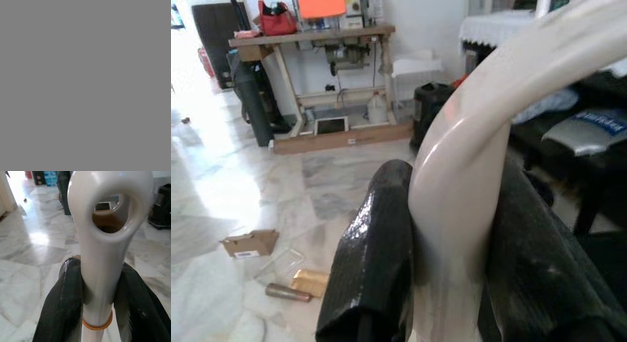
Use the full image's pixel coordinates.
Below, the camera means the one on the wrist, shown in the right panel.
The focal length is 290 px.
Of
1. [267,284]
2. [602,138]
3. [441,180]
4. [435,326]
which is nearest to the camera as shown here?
[441,180]

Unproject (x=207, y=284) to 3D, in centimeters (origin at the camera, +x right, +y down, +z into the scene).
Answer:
(-68.4, 42.2, 102.8)

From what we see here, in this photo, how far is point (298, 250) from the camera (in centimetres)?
114.3

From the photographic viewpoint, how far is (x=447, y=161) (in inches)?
2.24

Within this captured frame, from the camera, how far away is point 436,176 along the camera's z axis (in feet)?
0.189

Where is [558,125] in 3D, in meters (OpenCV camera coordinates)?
(0.488, -0.125, 0.884)

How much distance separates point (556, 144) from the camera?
33.75 inches

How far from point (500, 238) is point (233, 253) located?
1.272 metres

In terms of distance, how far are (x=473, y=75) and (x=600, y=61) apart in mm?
31

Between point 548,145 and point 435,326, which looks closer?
point 435,326

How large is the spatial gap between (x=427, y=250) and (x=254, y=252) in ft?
4.058

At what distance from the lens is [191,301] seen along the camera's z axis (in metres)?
0.975

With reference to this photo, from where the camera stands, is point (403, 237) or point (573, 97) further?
point (573, 97)

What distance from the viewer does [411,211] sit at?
0.210 ft

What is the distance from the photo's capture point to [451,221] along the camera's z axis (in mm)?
61

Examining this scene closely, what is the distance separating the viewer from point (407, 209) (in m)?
0.066

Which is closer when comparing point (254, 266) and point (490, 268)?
point (490, 268)

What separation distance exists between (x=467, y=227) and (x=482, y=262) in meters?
0.015

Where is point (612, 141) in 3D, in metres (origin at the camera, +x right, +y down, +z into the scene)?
(0.571, -0.065, 0.770)

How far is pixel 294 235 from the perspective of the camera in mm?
1214

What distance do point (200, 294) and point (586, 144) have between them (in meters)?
1.308

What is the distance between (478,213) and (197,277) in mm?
1312

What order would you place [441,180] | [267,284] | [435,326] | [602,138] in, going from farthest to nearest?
1. [267,284]
2. [602,138]
3. [435,326]
4. [441,180]
